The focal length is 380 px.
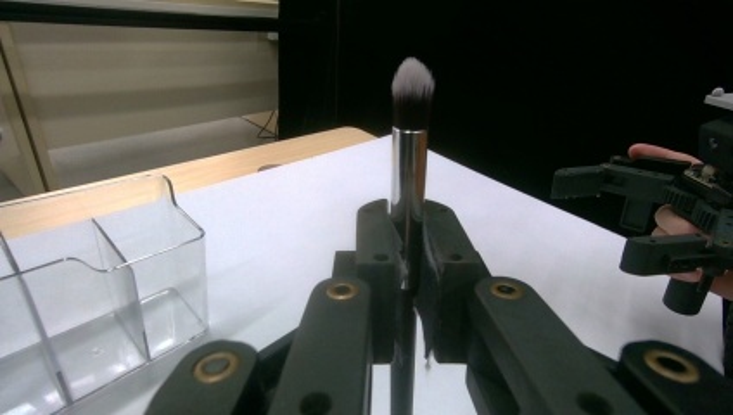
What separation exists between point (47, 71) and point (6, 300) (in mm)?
1363

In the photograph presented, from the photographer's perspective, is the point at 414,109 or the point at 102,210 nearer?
the point at 414,109

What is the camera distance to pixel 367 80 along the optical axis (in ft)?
4.537

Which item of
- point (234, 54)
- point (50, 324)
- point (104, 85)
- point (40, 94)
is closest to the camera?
point (50, 324)

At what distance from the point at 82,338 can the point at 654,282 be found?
1.737ft

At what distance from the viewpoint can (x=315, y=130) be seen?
158.3 cm

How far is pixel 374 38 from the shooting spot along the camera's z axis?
1.295 m

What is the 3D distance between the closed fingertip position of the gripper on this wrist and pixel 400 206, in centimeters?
2.7

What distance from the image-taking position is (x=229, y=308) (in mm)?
289

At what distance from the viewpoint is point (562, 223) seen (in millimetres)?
505

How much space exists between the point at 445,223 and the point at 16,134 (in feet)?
5.020

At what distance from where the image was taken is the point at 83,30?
1.170 metres

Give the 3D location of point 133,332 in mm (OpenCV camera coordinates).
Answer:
(-137, 74, 219)

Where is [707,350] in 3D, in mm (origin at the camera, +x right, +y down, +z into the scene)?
(314, 132, 344)

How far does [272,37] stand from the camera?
1.706m

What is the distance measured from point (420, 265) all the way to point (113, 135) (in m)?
1.619

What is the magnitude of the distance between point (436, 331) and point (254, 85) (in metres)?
1.880

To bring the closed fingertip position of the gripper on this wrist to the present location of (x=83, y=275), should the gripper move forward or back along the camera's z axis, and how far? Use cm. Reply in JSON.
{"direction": "forward", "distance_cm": 6.7}

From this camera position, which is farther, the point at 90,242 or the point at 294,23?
the point at 294,23

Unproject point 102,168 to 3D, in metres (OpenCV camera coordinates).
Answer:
(-1.063, -0.156, 1.496)

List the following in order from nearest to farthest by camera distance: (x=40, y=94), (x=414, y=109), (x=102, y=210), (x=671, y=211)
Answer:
(x=414, y=109) < (x=102, y=210) < (x=671, y=211) < (x=40, y=94)

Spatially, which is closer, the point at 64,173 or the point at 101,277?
the point at 101,277

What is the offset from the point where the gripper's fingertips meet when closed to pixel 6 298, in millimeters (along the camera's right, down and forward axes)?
(-164, 31, 46)

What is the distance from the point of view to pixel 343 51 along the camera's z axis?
1.427m

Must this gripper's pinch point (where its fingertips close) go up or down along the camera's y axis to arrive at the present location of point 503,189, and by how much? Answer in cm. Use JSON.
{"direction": "up", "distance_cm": 3.5}

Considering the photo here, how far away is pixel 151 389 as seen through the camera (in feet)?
0.745

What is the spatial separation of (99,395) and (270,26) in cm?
123.9
